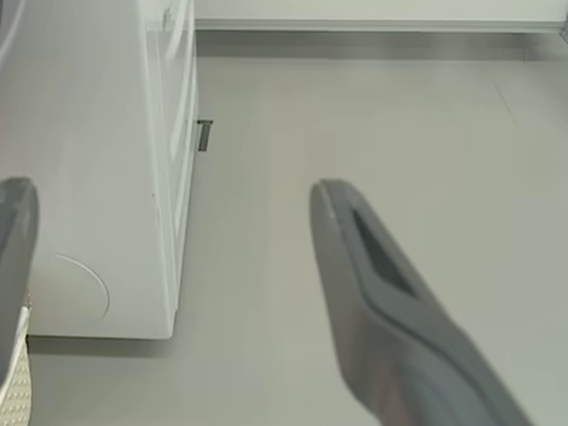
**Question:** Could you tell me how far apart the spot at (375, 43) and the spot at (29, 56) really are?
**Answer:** Approx. 85.8 cm

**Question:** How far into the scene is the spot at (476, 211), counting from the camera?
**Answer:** Approx. 85.6 cm

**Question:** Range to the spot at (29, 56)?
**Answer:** Approx. 44.5 cm

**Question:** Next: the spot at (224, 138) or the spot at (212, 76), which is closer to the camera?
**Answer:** The spot at (224, 138)

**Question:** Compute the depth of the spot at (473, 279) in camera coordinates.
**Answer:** Approx. 76.0 cm

